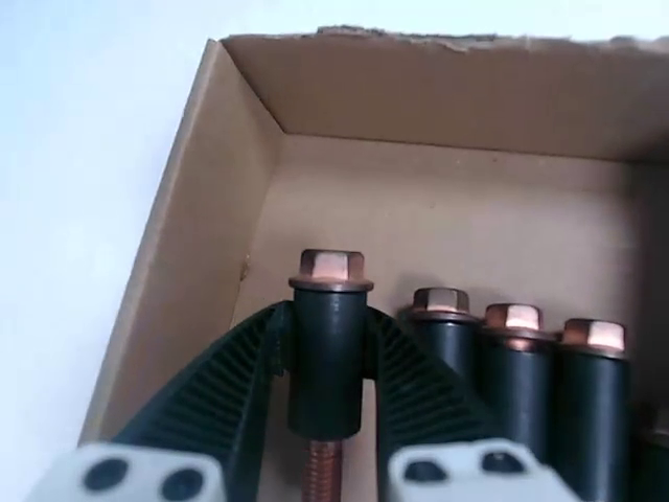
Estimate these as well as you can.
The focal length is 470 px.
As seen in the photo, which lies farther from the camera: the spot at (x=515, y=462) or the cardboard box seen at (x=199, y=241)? The cardboard box seen at (x=199, y=241) is further away.
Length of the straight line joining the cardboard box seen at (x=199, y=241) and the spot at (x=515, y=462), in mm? Approximately 135 millimetres.
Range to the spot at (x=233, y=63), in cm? The depth is 18.4 centimetres.
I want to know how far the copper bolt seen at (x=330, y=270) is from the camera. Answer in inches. 5.2 inches from the camera.
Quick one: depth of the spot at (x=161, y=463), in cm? 7.5 centimetres, roughly.
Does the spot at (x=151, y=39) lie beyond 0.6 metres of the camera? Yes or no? No.
